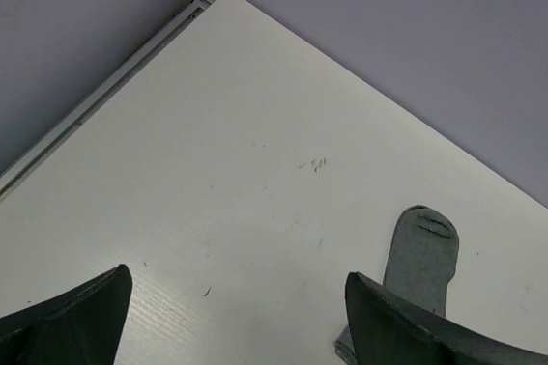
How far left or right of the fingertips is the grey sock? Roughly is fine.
right: 21 cm
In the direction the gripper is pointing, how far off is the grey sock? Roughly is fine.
approximately 18 cm
